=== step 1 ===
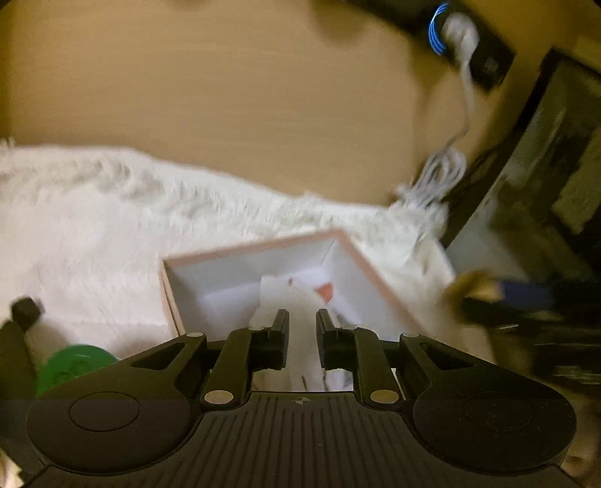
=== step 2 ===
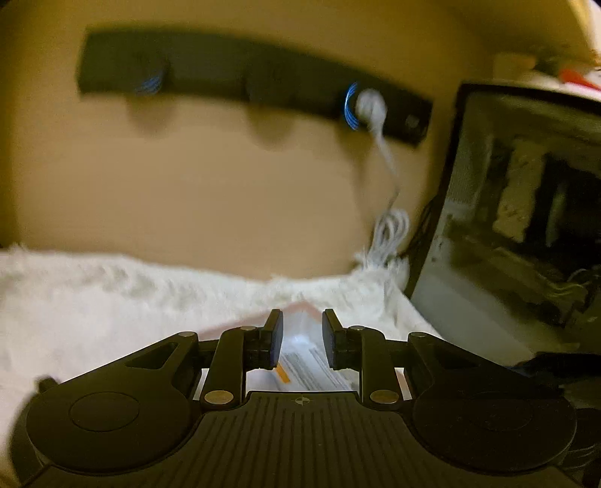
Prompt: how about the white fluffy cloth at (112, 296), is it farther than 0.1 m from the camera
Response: Yep.

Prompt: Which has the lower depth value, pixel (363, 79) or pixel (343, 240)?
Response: Pixel (363, 79).

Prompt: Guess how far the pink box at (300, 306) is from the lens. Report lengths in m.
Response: 0.346 m.

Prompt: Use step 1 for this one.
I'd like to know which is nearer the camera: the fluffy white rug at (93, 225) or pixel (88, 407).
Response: Pixel (88, 407).

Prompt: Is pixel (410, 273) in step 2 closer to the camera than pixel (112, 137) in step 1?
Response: Nope.

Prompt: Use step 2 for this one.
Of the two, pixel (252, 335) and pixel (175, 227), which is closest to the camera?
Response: Pixel (252, 335).

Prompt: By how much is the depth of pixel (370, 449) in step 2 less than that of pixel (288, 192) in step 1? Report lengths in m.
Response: 0.284 m.

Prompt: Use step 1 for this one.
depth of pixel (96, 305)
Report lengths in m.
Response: 0.198 m.

